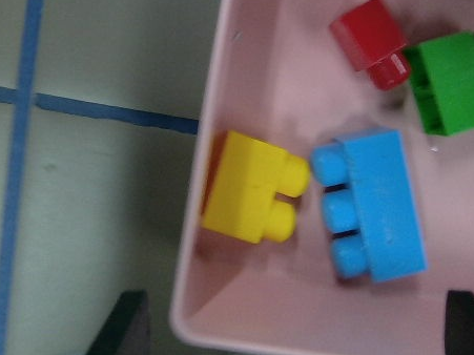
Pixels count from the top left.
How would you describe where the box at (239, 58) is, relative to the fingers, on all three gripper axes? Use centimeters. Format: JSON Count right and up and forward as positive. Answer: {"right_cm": -3.0, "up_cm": 8.1, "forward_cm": 18.2}
